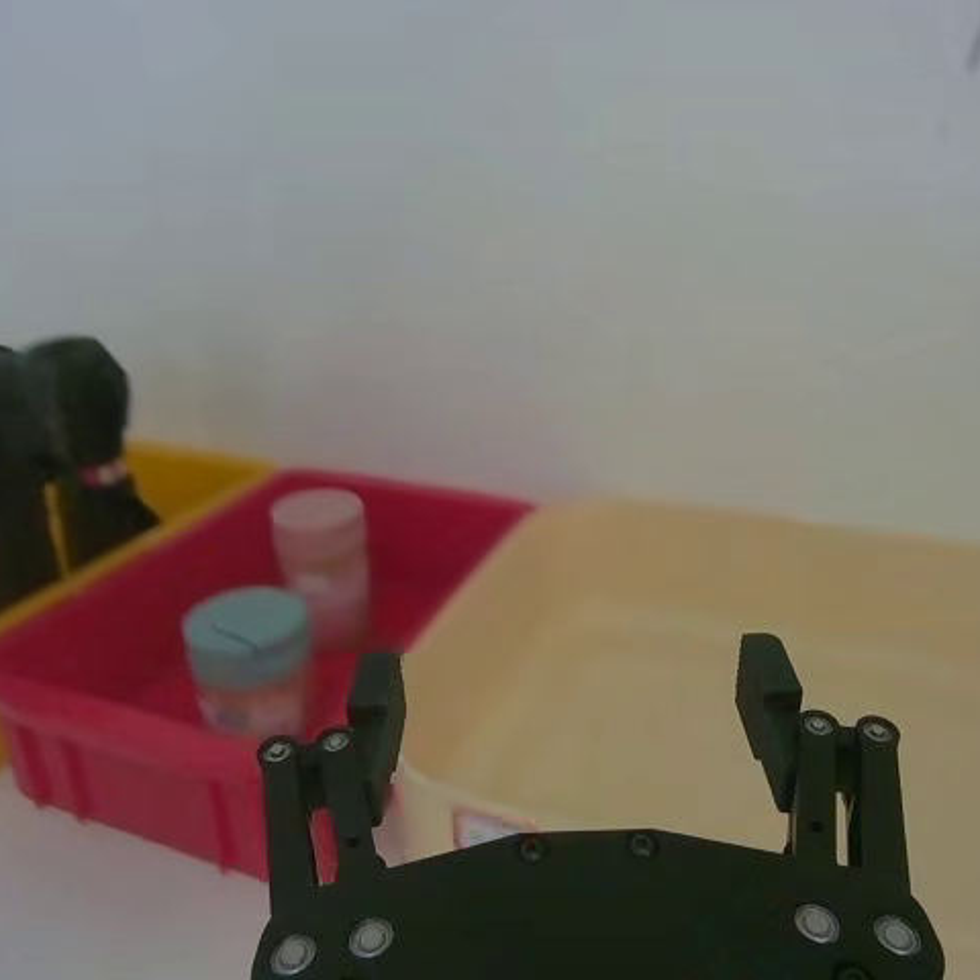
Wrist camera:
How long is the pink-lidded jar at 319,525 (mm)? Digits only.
87
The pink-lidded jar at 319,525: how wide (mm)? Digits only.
45
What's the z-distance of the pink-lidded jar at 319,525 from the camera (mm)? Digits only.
417
